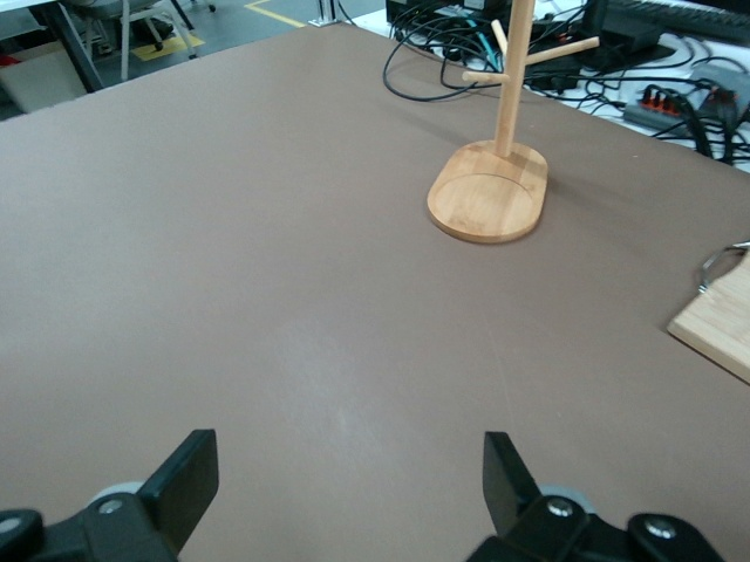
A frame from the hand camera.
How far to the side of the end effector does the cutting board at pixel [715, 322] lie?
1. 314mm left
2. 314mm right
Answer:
2.
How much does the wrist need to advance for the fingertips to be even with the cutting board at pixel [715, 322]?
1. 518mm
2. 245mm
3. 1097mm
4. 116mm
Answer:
2.
